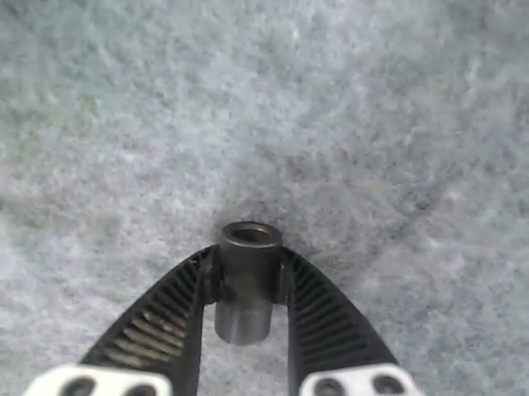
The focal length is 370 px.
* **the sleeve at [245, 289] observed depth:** 10.9cm
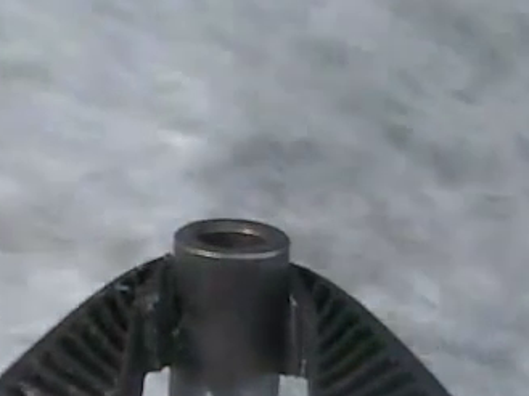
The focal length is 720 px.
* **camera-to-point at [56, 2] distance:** 12.5cm
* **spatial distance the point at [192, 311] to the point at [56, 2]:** 5.9cm
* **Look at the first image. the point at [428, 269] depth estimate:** 12.3cm
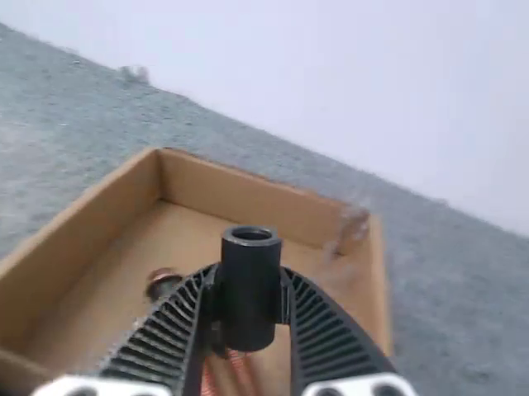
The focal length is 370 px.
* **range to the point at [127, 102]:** 44.7cm
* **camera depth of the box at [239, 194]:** 29.0cm
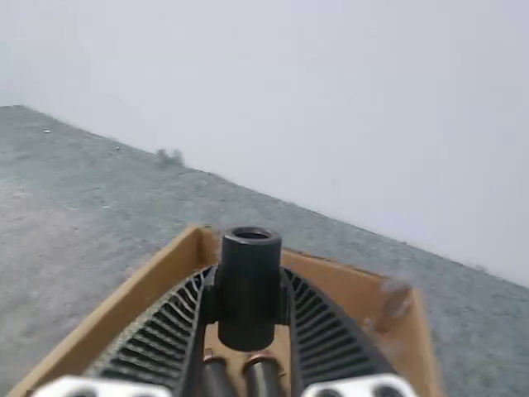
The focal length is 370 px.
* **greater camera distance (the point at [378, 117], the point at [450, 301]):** The point at [378, 117]
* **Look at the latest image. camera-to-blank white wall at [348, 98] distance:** 39.1cm
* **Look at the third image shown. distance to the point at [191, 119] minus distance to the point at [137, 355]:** 36.5cm
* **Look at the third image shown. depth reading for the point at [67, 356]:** 19.2cm
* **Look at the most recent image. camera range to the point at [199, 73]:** 44.6cm
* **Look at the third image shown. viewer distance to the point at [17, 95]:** 39.4cm
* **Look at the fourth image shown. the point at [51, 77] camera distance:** 55.1cm
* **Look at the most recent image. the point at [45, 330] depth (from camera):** 21.4cm
